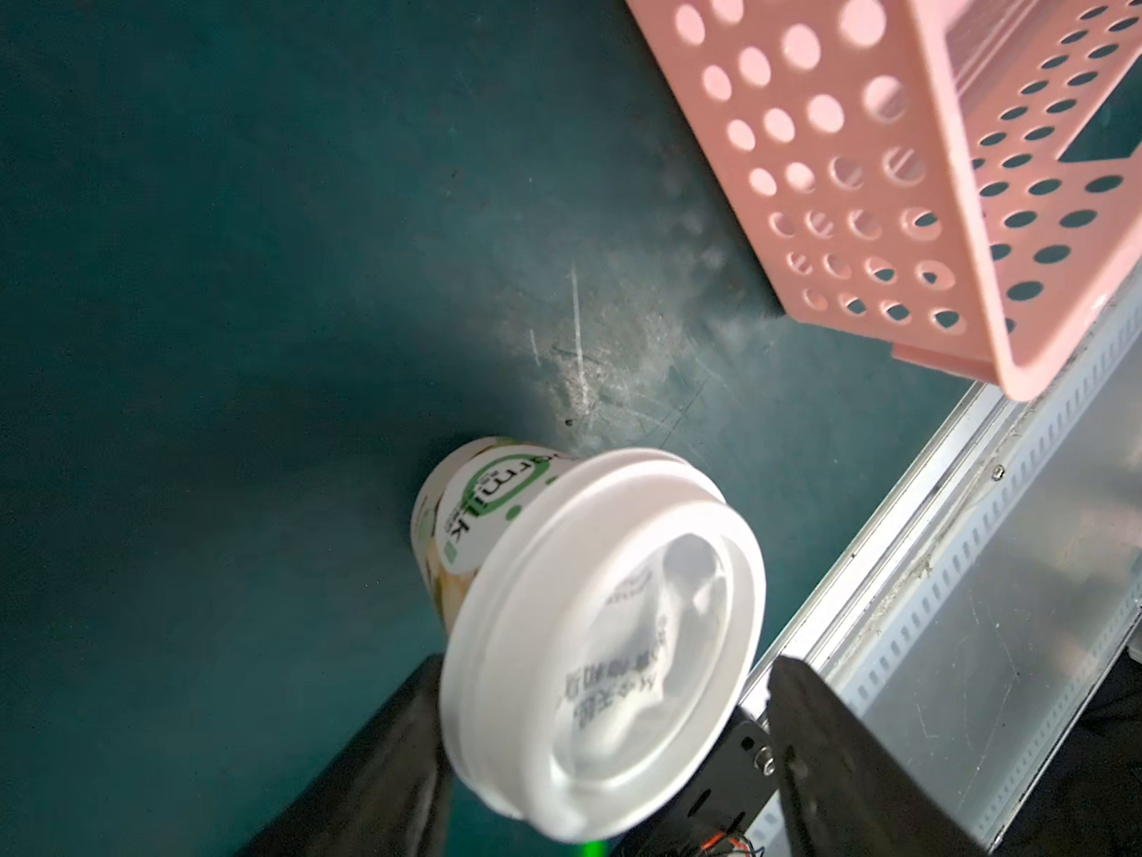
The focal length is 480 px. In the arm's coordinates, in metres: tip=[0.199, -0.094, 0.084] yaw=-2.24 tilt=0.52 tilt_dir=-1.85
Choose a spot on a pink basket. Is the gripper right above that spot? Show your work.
Pink basket: pixel (887, 123)
Where the gripper would land: (511, 519)
Gap right in the image ≈ 0.064 m
Gap up in the image ≈ 0.100 m
Image right, in the arm's axes = (cos(yaw), sin(yaw)) = (cos(-2.24), sin(-2.24)) = (-0.620, -0.784)
Image up, in the arm's axes = (-sin(yaw), cos(yaw)) = (0.784, -0.620)
Move = gap right · image right + gap up · image up = 0.064 · (-0.620, -0.784) + 0.100 · (0.784, -0.620) = (0.039, -0.112) m
Target = tip + move = (0.199, -0.094) + (0.039, -0.112) = (0.238, -0.206) m
Distance to move = √(0.039² + (-0.112)²) = 0.119 m
Lined up (within 0.02 m)? 0.119 ≥ 0.02, so no
